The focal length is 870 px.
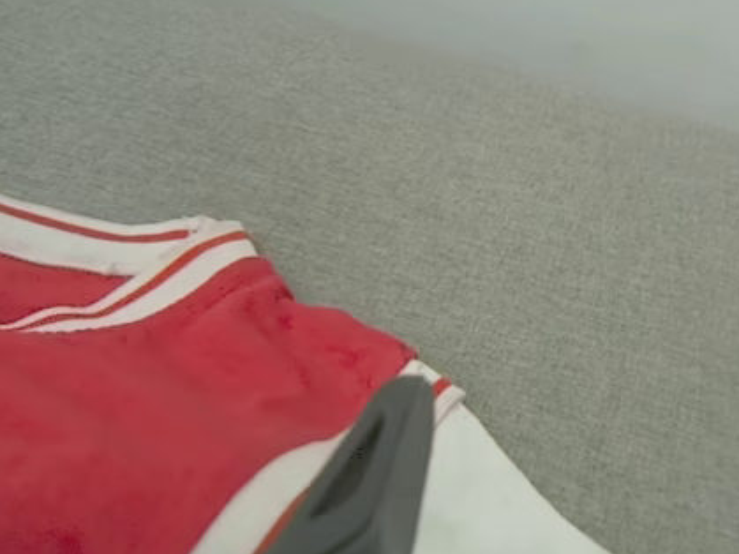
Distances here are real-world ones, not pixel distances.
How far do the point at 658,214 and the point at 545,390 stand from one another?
99 millimetres

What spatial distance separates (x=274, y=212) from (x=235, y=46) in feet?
0.36

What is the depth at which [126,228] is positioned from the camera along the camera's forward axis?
0.953 ft

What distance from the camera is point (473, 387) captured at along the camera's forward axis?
0.25 metres

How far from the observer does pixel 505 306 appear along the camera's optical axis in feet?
0.89

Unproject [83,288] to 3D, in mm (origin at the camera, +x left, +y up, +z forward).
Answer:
(79, -4, 272)

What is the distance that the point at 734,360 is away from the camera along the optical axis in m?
0.26

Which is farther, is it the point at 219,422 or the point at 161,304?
the point at 161,304

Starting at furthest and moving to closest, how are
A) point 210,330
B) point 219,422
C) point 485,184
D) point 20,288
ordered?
1. point 485,184
2. point 20,288
3. point 210,330
4. point 219,422

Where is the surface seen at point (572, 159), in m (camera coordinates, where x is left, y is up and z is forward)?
(-0.078, 0.046, 0.332)

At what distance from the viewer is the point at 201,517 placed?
0.646 feet

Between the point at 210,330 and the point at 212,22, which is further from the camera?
the point at 212,22

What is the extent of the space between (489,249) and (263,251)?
0.07 meters

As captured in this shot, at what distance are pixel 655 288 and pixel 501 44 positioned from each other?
1.088ft

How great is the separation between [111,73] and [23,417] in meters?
0.18

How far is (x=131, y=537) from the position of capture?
7.60 inches

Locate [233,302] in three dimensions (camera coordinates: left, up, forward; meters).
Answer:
(0.036, -0.007, 0.254)

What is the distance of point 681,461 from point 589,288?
69mm

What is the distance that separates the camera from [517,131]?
0.35 meters

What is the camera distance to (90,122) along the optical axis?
33.3cm

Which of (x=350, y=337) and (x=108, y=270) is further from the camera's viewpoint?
(x=108, y=270)

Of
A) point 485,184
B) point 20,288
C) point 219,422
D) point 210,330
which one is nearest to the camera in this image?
point 219,422

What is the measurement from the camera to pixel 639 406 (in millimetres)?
246
